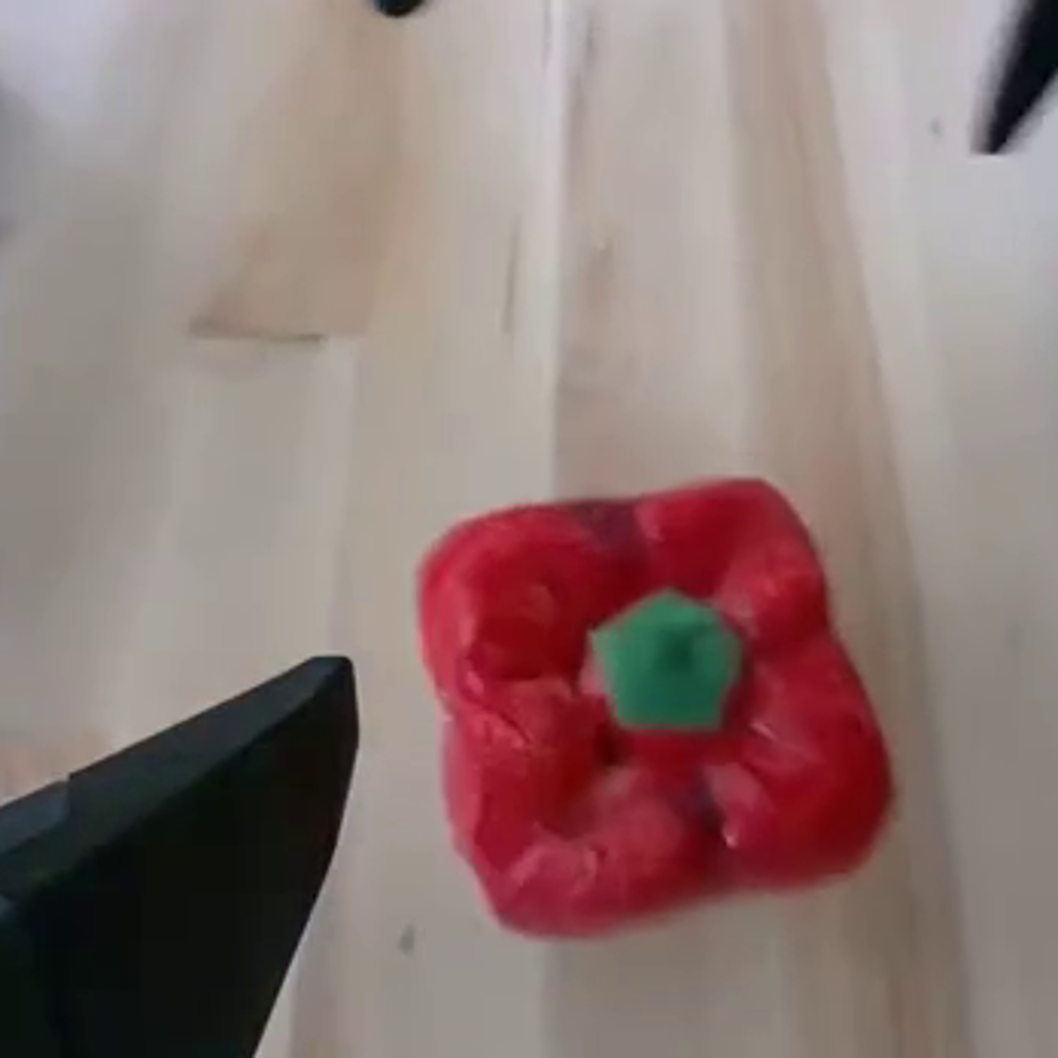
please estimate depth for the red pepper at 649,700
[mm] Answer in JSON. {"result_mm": 136}
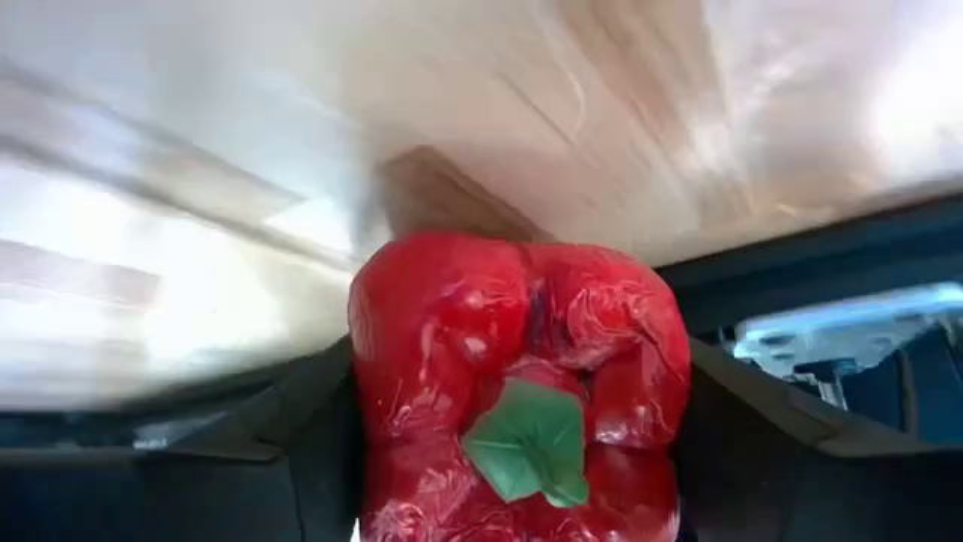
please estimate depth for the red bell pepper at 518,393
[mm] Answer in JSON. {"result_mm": 77}
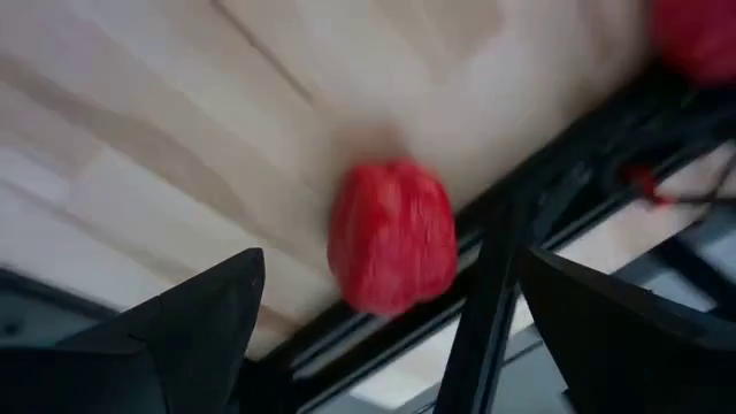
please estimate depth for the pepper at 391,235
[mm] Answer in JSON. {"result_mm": 188}
